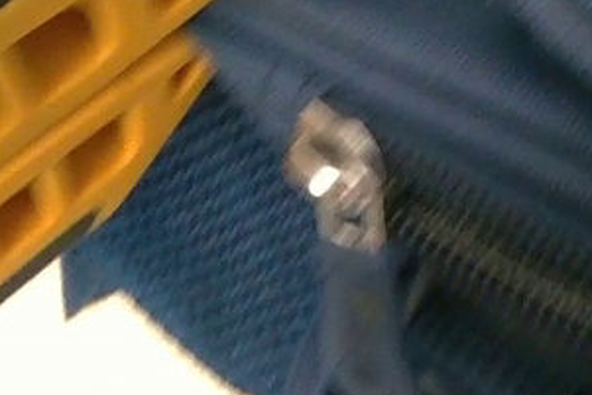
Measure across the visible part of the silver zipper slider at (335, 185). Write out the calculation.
Actual size ~ 1.6 cm
Opposite edges: (333, 110), (337, 243)
Apparent size = sqrt((337 - 333)**2 + (243 - 110)**2) = 133 px
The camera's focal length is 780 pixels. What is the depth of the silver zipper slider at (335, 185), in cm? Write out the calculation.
Depth = focal length * actual size / apparent size = 780 * 1.6 / 133 = 9.4 cm
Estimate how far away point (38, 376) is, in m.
0.259
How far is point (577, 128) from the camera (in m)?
0.089
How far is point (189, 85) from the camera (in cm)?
10.2
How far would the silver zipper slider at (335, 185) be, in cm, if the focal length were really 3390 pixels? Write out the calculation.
Depth = focal length * actual size / apparent size = 3390 * 1.6 / 133 = 40.8 cm
